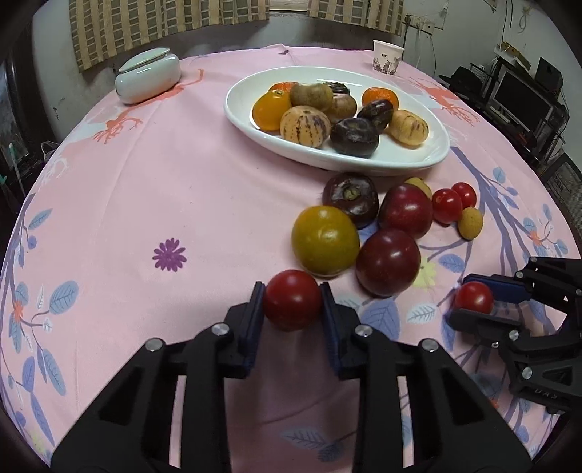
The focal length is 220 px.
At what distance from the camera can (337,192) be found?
0.493 feet

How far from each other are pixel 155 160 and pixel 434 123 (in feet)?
1.056

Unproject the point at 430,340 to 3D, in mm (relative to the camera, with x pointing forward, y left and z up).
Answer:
(66, -54, -42)

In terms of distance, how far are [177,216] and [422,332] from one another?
18.8 cm

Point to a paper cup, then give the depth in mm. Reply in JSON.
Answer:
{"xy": [387, 58], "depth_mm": 341}

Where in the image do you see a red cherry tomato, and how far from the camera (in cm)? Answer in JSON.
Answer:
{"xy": [293, 305], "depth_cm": 10.1}

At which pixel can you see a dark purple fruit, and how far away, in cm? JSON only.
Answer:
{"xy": [351, 198], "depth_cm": 14.8}

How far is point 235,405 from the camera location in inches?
3.43

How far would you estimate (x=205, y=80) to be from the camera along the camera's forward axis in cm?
31.4

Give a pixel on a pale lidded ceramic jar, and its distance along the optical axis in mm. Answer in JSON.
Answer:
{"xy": [147, 76], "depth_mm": 259}

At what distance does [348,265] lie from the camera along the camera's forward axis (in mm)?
120

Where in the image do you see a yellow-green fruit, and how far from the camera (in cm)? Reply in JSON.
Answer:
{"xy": [325, 239], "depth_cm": 11.3}

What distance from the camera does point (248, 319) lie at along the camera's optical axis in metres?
0.087

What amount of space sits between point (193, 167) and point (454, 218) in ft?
0.763

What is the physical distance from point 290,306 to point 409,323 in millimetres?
79

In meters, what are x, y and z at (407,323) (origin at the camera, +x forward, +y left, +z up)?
(0.117, -0.072, -0.057)

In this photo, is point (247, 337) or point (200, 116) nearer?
point (247, 337)

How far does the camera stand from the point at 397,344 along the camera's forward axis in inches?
2.93

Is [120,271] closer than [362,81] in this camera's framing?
Yes

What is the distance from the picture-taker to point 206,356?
0.063m

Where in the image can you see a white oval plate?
(411, 160)

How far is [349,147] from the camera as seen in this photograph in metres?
0.175

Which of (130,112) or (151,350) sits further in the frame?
(130,112)
